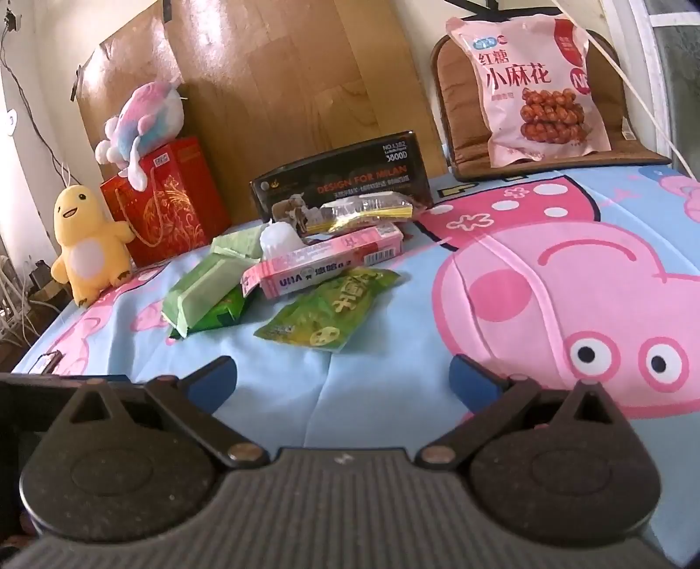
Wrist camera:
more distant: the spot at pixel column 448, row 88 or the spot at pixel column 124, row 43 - The spot at pixel column 124, row 43
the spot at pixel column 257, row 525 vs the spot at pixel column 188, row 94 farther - The spot at pixel column 188, row 94
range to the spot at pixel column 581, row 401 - 6.2 cm
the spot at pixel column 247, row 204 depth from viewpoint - 56.7 cm
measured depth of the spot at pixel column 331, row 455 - 5.6 cm
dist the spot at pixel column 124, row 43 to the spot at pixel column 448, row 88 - 61.2 cm
